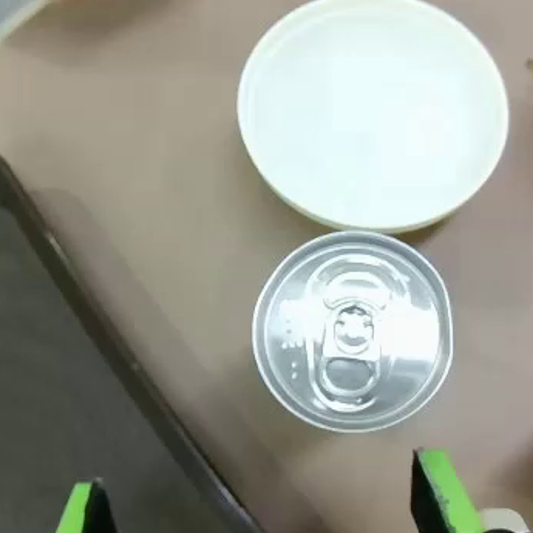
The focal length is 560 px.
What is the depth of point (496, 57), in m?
0.26
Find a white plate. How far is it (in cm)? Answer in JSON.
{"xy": [373, 104], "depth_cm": 21.4}
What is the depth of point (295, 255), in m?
0.14
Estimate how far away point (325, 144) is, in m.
0.21
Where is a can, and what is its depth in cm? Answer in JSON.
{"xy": [351, 315], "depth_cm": 13.3}
